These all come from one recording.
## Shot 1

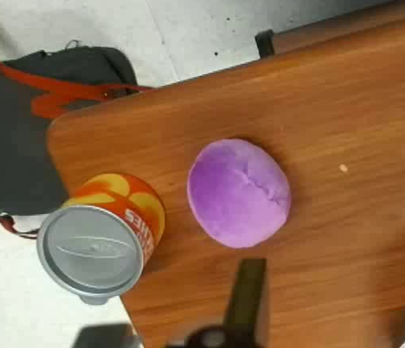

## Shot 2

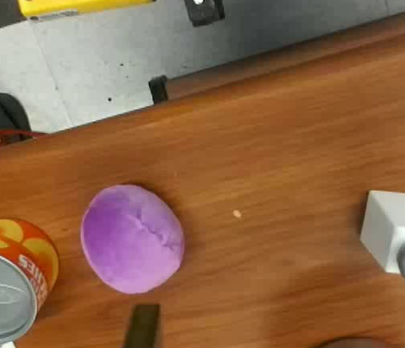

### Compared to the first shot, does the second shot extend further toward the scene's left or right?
right

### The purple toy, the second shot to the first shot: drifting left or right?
right

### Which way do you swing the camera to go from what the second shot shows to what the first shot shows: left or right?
left

